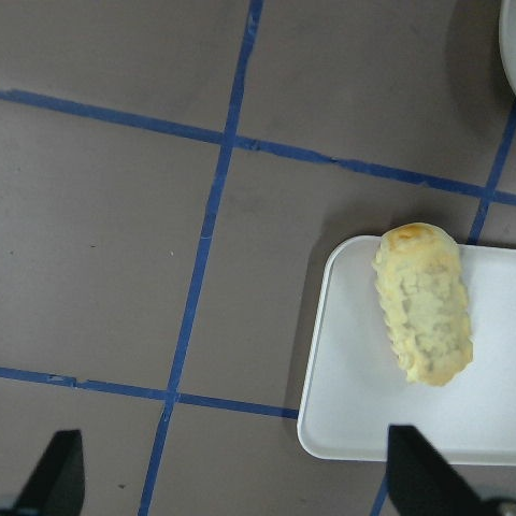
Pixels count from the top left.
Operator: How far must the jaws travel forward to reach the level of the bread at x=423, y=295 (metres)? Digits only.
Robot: 0.245
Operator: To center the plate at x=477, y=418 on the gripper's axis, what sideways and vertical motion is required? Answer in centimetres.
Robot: right by 26.5 and down by 13.6
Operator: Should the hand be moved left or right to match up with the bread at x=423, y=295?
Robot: right
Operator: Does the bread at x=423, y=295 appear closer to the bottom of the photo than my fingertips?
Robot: no
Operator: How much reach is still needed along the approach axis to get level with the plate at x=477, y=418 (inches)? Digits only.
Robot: 12.5
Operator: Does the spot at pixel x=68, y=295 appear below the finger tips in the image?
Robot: no
